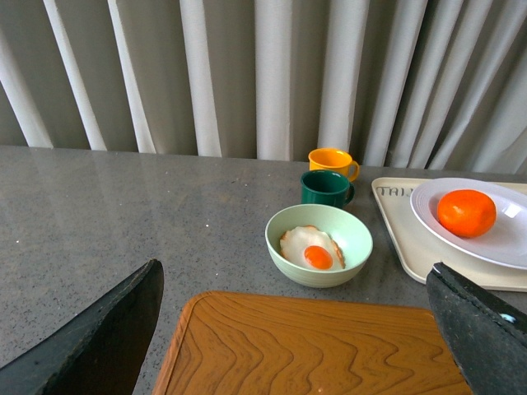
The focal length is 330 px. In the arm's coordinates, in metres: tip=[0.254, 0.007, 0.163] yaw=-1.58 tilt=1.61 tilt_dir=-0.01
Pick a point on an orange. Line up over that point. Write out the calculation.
Orange: at (465, 210)
Spot straight below the gripper: below the image
Error right in the image ~ 0.278 m
Error up in the image ~ 0.317 m
Image right, in the arm's axes = (cos(yaw), sin(yaw)) = (cos(-1.58), sin(-1.58)) = (-0.009, -1.000)
Image up, in the arm's axes = (-sin(yaw), cos(yaw)) = (1.000, -0.009)
Move = error right * image right + error up * image up = 0.278 * (-0.009, -1.000) + 0.317 * (1.000, -0.009) = (0.314, -0.281) m
New position = tip + move = (0.254, 0.007) + (0.314, -0.281) = (0.568, -0.274) m
Distance to move = sqrt(0.314**2 + (-0.281)**2) = 0.421 m
Lined up before moving (within 0.02 m)? 0.421 >= 0.02, so no
